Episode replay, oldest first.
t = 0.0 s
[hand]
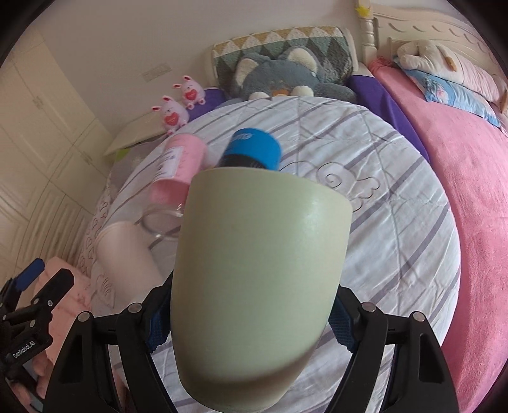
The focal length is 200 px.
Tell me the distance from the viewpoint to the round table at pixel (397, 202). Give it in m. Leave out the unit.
0.167
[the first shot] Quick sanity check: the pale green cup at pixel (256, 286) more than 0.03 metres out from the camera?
Yes
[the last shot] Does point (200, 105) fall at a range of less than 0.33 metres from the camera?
No
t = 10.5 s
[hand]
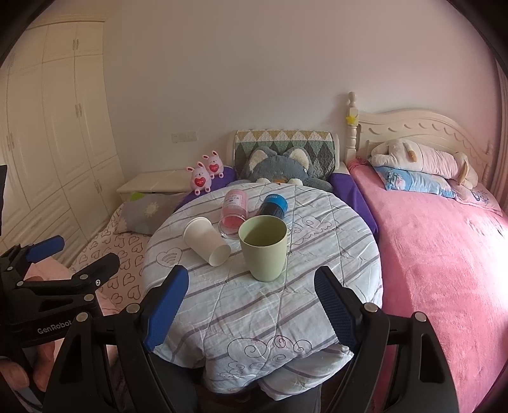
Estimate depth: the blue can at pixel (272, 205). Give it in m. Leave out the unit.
0.448
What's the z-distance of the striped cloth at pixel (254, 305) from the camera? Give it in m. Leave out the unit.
0.297
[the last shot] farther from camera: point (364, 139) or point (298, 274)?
point (364, 139)
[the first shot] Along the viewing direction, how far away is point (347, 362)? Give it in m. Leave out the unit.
0.112
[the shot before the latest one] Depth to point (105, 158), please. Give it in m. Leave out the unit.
1.513
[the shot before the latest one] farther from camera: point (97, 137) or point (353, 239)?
point (97, 137)
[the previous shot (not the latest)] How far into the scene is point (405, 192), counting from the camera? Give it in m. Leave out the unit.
0.169
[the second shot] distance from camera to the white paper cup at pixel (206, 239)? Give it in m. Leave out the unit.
0.368
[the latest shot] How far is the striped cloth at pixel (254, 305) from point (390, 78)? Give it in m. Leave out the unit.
1.564
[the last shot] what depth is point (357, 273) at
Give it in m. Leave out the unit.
0.322
